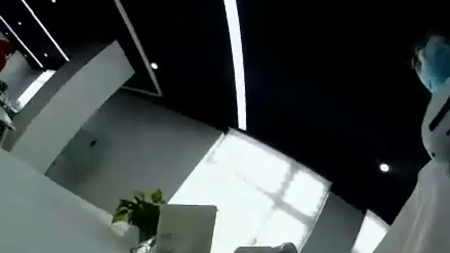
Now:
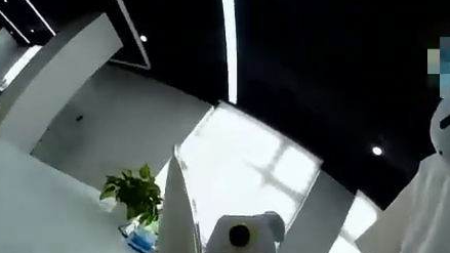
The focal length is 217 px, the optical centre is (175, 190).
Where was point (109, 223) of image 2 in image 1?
[121, 246]
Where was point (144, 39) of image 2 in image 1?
[154, 66]
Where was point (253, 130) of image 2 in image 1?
[263, 156]
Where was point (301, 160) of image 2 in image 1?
[311, 183]
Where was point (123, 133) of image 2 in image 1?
[135, 160]
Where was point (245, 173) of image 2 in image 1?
[256, 199]
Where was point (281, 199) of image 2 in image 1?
[292, 223]
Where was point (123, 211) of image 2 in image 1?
[135, 235]
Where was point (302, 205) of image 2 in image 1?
[313, 228]
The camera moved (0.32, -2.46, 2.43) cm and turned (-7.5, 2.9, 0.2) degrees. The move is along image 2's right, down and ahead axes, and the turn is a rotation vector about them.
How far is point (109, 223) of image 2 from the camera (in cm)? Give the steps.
Same point in image 1: (121, 246)
Lens distortion: small
Without the rotation = (121, 246) rotated by (7.5, -2.9, -0.2) degrees = (111, 217)
Parallax in y = 217 - 223 = -6 px, too small to triangulate
Depth by eye ~ 109.7 cm
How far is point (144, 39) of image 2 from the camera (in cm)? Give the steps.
Same point in image 1: (154, 66)
Lens distortion: too large to triangulate
Depth by eye ~ 238.2 cm
